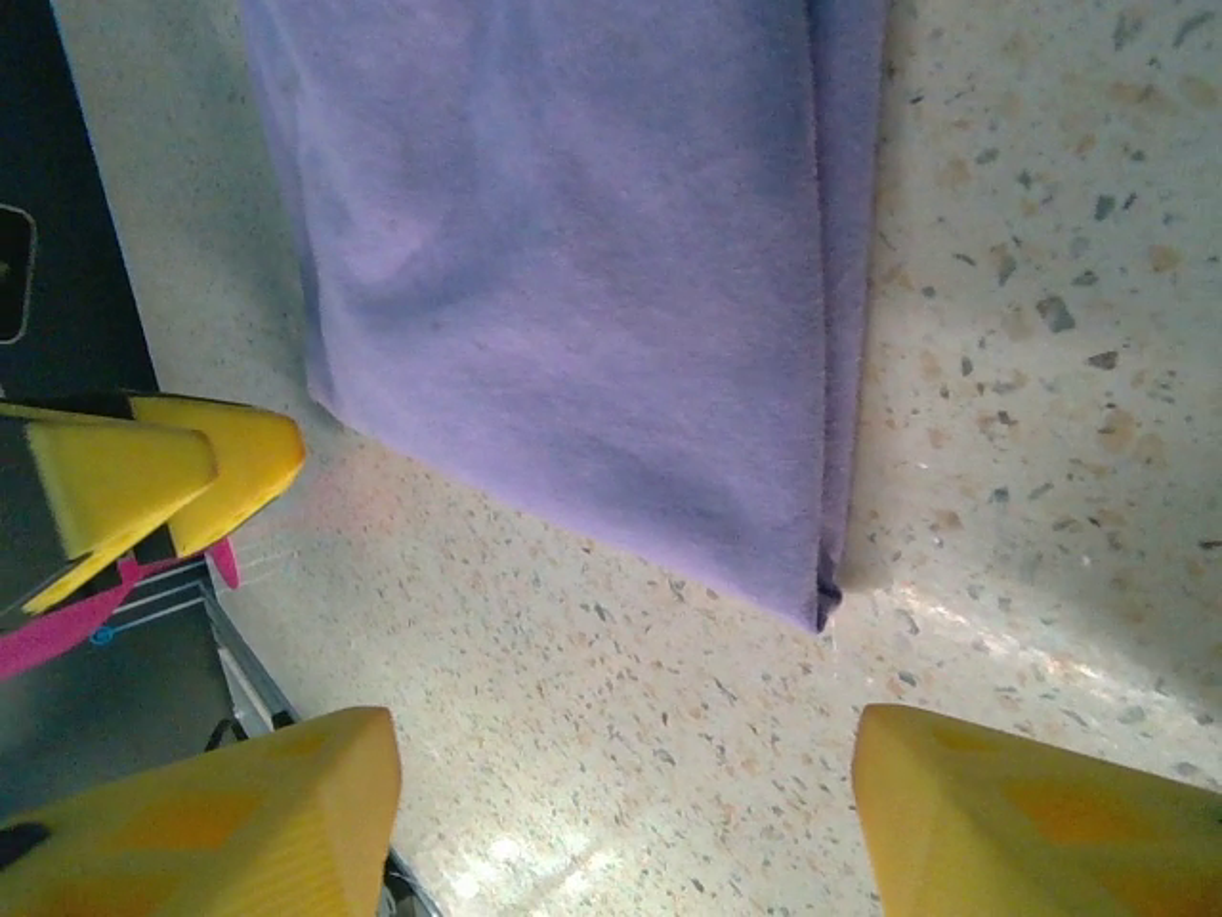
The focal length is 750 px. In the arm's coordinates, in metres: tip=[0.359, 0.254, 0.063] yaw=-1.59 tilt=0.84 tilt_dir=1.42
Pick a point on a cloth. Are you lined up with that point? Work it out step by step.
Cloth: pixel (583, 218)
Where the gripper would land, going straight down: (815, 622)
Gap right in the picture ≈ -0.042 m
Gap up in the picture ≈ 0.060 m
Picture right, in the arm's axes = (cos(yaw), sin(yaw)) = (cos(-1.59), sin(-1.59)) = (-0.019, -1.000)
Picture up, in the arm's axes = (-sin(yaw), cos(yaw)) = (1.000, -0.019)
Move = gap right · picture right + gap up · picture up = -0.042 · (-0.019, -1.000) + 0.060 · (1.000, -0.019) = (0.061, 0.041) m
Target = tip + move = (0.359, 0.254) + (0.061, 0.041) = (0.420, 0.295) m
Length of the move = √(0.061² + 0.041²) = 0.073 m
Lined up (within 0.02 m)? 0.073 ≥ 0.02, so no
